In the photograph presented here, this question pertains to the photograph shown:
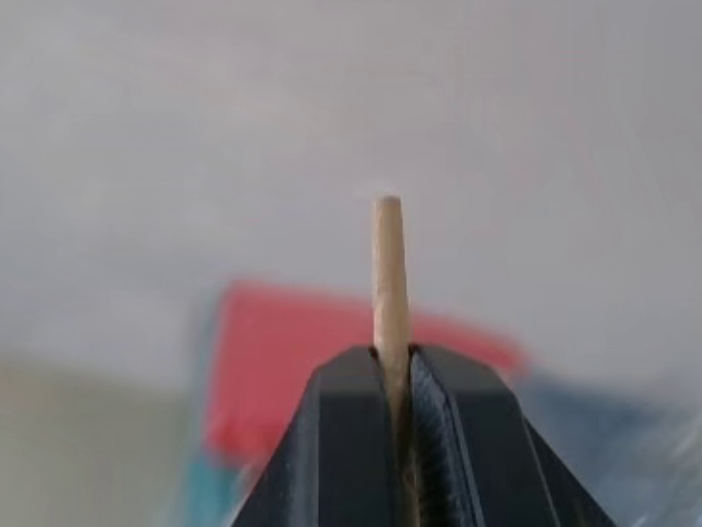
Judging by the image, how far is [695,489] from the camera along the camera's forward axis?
0.429 meters

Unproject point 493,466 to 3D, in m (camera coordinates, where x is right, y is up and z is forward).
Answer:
(0.013, -0.018, 0.068)

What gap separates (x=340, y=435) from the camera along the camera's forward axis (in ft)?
0.230

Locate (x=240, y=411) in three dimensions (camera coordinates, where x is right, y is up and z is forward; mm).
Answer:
(-57, -75, 380)

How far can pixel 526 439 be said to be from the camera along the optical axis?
71 mm

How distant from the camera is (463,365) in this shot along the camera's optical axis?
86mm

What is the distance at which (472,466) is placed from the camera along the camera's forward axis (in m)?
0.067

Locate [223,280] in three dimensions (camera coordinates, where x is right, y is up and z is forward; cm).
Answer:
(-8.7, -1.2, 51.3)

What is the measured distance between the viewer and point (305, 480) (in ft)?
0.219

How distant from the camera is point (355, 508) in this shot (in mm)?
63

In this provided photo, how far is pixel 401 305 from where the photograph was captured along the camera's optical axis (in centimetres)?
10.4

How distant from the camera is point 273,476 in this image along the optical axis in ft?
0.229
